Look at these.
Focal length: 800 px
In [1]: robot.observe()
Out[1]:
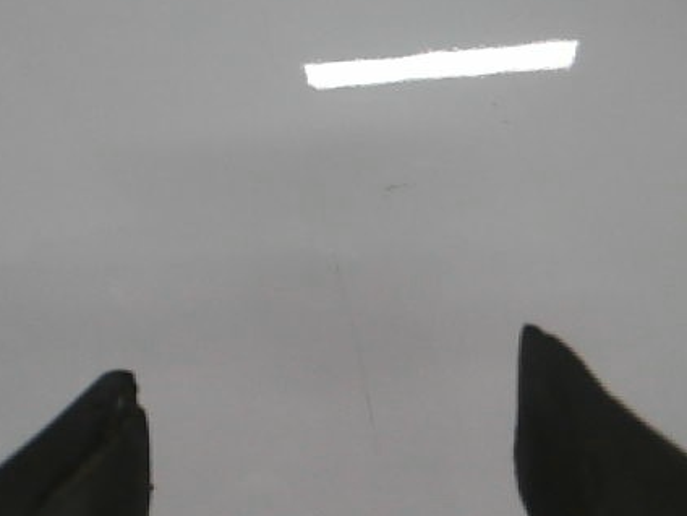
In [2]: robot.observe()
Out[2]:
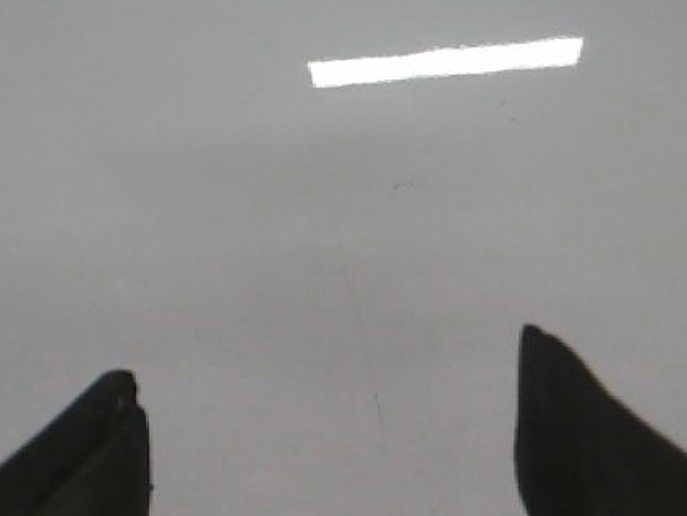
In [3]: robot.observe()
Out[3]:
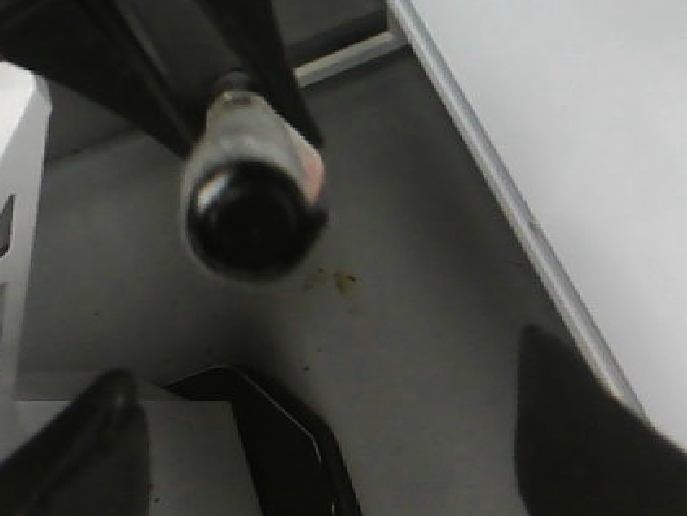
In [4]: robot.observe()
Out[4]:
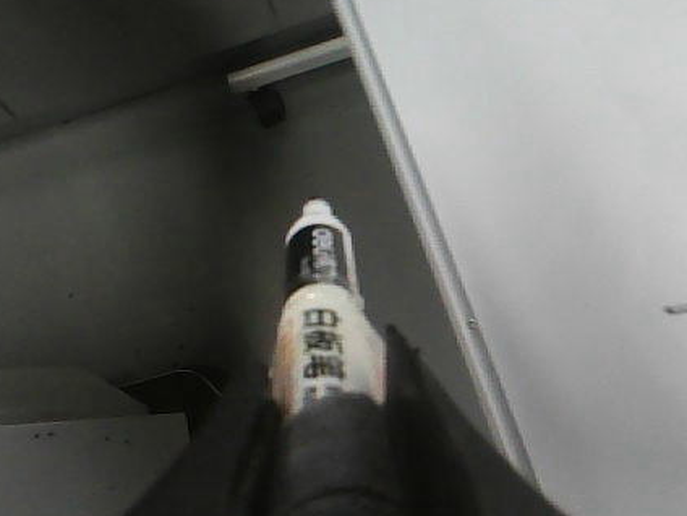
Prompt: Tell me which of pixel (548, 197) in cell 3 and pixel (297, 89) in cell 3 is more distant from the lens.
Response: Pixel (548, 197) in cell 3

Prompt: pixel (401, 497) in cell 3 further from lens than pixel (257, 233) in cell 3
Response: Yes

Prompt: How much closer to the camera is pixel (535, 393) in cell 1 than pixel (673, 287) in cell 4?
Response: 182 mm

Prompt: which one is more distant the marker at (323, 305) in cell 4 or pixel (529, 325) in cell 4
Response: Pixel (529, 325) in cell 4

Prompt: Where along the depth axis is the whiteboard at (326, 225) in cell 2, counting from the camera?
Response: ~351 mm

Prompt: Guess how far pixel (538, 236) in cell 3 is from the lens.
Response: ~458 mm

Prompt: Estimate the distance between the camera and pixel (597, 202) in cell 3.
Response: ~420 mm

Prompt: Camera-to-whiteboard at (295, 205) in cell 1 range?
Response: ~351 mm

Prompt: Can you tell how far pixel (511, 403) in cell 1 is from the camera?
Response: ~364 mm

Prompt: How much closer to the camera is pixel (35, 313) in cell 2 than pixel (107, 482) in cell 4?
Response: 347 mm

